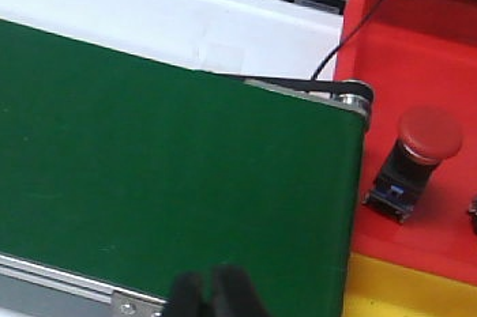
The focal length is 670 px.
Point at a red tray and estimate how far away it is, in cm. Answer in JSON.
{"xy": [435, 46], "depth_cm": 54.2}
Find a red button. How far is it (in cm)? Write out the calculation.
Position in the image: (429, 129)
Edge pixels: (398, 134), (462, 134)
Apparent span = 462 - 398 = 64 px
Physical span ~ 3.7 cm
Distance = focal length * physical span / apparent span = 670 * 3.7 / 64 = 38.7 cm
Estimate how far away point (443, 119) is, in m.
0.395
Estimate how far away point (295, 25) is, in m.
0.545
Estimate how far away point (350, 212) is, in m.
0.363
